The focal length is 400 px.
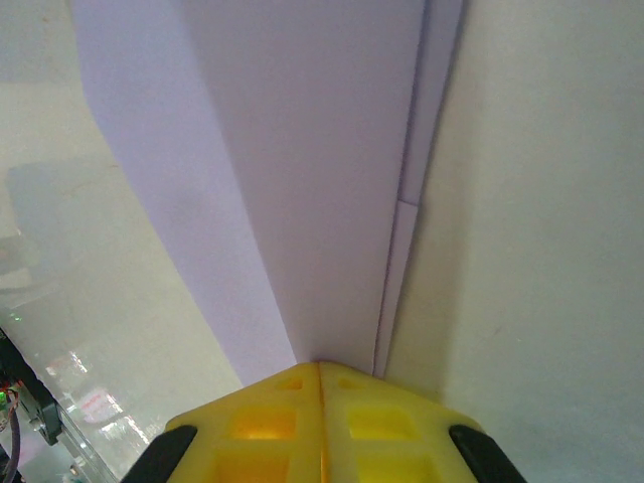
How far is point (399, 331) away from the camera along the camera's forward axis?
2.96 inches

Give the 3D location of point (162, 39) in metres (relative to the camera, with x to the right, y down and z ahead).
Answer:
(-0.035, -0.044, 0.086)

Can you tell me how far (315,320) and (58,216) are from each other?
13.2 cm

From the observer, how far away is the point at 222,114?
0.272 ft

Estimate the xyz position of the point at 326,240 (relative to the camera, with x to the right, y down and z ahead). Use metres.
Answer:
(0.001, 0.000, 0.078)

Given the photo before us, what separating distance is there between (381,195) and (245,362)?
0.07 m

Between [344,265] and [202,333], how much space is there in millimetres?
66

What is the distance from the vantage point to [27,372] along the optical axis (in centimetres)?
32.0

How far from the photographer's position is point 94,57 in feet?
0.34

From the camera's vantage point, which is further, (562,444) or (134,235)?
(134,235)

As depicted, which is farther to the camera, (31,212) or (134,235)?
(31,212)

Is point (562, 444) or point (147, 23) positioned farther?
point (147, 23)

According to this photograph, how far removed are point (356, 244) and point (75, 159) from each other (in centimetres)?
11.1

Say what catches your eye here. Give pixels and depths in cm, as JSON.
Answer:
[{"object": "lilac paper", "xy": [302, 151], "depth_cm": 7.4}]

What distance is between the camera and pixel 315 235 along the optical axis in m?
0.08

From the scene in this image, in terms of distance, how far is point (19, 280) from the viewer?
0.791 feet

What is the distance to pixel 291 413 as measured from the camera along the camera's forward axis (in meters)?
0.07

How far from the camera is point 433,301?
6.8cm
